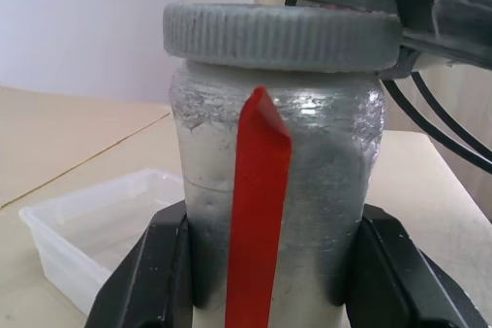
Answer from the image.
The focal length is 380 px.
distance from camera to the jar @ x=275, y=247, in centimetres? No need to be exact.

about 7 cm

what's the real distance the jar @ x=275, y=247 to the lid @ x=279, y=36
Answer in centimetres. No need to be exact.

about 4 cm

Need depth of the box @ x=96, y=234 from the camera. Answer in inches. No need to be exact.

about 10 in

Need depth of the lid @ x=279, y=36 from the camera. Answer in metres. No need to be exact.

about 0.06 m

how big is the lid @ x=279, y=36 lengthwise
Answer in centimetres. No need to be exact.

about 4 cm

